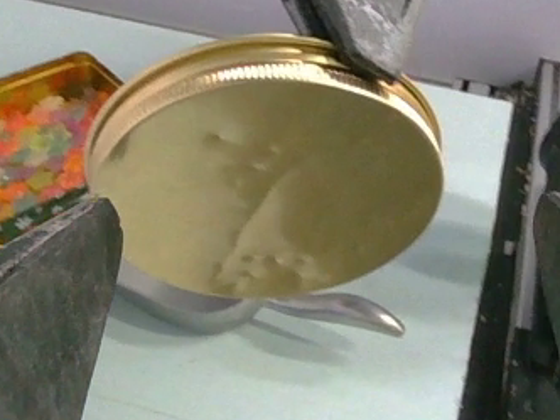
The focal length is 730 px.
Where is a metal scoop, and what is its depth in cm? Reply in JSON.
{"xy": [204, 314], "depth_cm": 48.4}
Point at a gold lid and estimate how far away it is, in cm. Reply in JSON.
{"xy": [265, 156], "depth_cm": 15.9}
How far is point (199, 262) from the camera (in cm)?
18.2
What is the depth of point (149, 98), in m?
0.147
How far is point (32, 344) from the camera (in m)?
0.107
